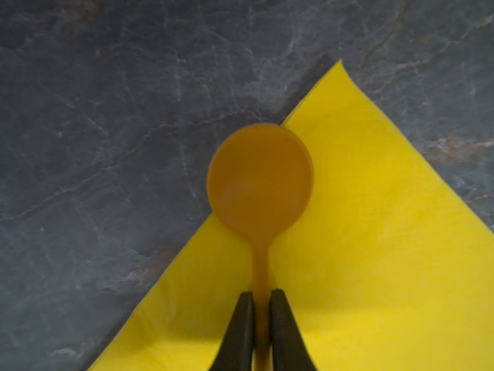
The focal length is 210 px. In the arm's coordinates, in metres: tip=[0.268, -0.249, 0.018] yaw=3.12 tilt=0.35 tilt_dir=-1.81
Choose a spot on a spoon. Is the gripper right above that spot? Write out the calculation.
Spoon: pixel (261, 173)
Going straight down, the gripper lands at: (254, 297)
Gap right in the image: about 0.002 m
Gap up in the image: about 0.056 m
Image right, in the arm's axes = (cos(yaw), sin(yaw)) = (cos(3.12), sin(3.12)) = (-1.000, 0.022)
Image up, in the arm's axes = (-sin(yaw), cos(yaw)) = (-0.022, -1.000)
Move = gap right * image right + gap up * image up = 0.002 * (-1.000, 0.022) + 0.056 * (-0.022, -1.000) = (-0.003, -0.056) m
Goal = tip + move = (0.268, -0.249) + (-0.003, -0.056) = (0.265, -0.305) m
Distance to move = sqrt((-0.003)^2 + (-0.056)^2) = 0.056 m
Lined up (within 0.02 m)? 0.056 >= 0.02, so no
